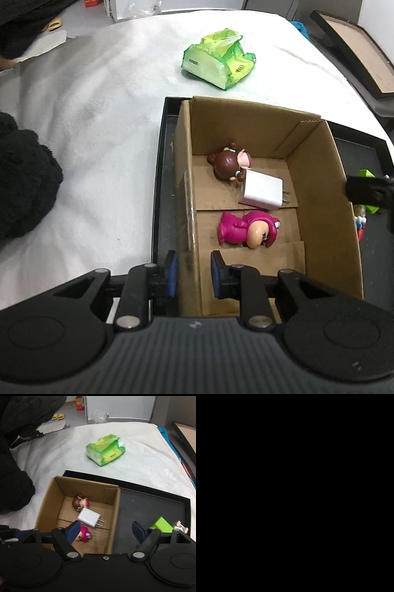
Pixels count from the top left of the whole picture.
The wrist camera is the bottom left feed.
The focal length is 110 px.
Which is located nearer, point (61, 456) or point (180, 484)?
point (180, 484)

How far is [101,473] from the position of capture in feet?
1.235

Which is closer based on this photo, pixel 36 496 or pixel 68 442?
pixel 36 496

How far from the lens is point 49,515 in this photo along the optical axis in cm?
24.9

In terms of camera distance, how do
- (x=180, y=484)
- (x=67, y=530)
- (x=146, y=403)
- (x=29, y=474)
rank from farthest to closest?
(x=146, y=403), (x=29, y=474), (x=180, y=484), (x=67, y=530)

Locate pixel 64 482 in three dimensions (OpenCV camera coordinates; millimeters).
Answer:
(-80, -27, 257)

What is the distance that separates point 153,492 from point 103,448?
0.751 ft

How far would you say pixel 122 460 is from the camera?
400 mm

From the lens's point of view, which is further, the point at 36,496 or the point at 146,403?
the point at 146,403

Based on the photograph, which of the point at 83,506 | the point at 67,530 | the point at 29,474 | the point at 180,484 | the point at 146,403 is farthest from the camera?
the point at 146,403

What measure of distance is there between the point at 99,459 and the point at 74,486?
0.165 meters

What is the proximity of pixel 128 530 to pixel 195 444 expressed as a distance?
0.650 m

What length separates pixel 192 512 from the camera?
275 mm

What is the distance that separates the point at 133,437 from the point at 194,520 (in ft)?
1.442

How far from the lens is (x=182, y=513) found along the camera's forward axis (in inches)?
11.16

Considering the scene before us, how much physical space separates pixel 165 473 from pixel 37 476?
489 millimetres

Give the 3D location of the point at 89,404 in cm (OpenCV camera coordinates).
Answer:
(-13.2, -111.7, 106.9)

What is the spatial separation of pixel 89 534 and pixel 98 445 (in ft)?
0.956

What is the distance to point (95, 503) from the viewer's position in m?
0.306

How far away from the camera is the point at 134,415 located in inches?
49.15

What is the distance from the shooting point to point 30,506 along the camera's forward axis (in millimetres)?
333

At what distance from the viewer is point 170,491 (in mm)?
323

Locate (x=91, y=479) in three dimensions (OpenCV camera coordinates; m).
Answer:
(-0.020, -0.045, 0.339)
